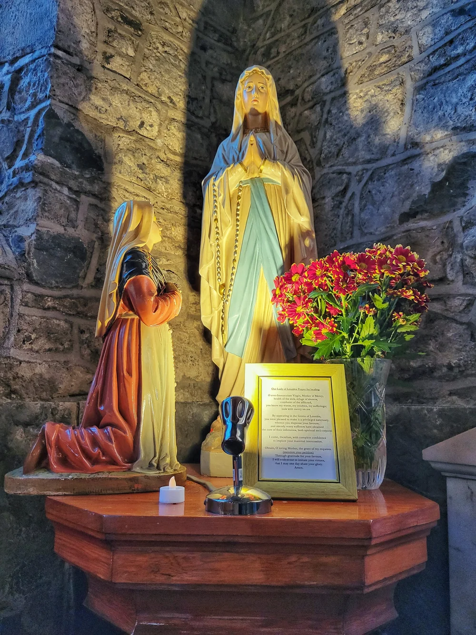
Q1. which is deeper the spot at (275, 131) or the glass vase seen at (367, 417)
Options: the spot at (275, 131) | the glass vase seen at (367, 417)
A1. the spot at (275, 131)

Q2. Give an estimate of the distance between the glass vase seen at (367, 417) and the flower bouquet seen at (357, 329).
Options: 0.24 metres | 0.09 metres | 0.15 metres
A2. 0.15 metres

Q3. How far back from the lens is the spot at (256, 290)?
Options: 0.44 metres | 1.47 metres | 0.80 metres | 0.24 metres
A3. 1.47 metres

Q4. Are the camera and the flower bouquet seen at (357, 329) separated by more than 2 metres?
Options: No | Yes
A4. No

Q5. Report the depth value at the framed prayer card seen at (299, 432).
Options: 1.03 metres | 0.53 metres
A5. 1.03 metres

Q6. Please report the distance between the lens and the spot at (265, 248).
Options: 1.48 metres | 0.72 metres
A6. 1.48 metres

